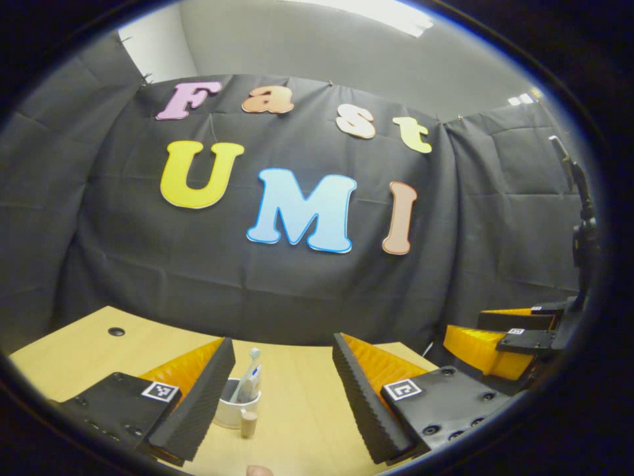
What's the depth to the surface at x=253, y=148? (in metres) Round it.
approx. 0.78 m
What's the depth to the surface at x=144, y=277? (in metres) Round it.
approx. 0.62 m
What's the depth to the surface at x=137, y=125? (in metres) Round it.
approx. 0.60 m
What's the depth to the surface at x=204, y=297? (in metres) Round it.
approx. 0.70 m
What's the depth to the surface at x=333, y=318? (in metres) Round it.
approx. 0.84 m
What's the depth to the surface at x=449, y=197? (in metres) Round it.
approx. 0.87 m
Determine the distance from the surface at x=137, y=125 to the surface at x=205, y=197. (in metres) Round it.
approx. 0.64 m
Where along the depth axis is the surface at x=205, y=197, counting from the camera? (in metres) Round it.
approx. 0.72 m
